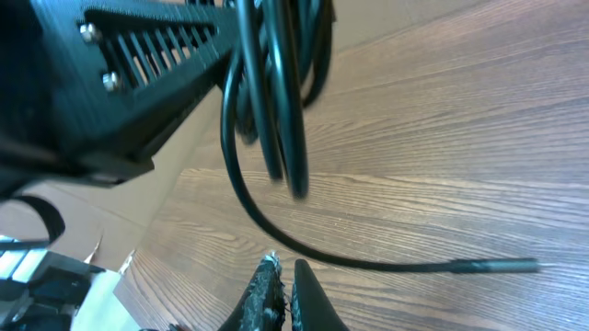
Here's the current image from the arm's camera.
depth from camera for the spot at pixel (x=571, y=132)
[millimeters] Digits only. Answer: 346
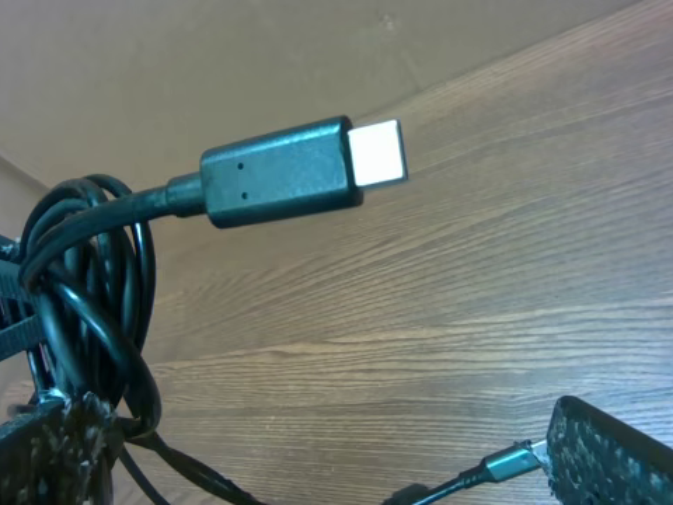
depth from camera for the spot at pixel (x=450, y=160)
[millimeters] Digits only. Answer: 553
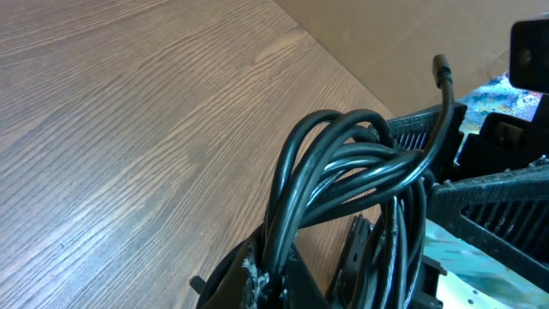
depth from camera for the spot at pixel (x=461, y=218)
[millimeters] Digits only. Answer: 124
